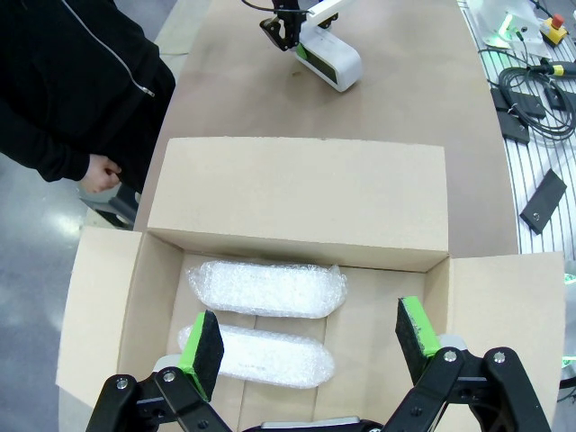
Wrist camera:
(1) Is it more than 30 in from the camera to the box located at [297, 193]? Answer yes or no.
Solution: No
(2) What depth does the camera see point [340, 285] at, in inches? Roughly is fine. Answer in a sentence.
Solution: From the viewpoint of this photo, point [340, 285] is 14 in away.
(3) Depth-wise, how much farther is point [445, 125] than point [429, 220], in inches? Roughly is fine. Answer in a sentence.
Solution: Along the viewing axis, point [445, 125] lies beyond point [429, 220] by 6 in.
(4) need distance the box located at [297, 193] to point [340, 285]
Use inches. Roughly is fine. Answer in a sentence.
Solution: Taking depth into account, the box located at [297, 193] and point [340, 285] are 4 in apart.
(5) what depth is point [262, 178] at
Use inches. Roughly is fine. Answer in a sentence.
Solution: Point [262, 178] sits 14 in from the camera.
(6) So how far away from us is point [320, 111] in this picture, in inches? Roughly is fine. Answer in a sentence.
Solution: By my estimate, point [320, 111] is 20 in from the camera.
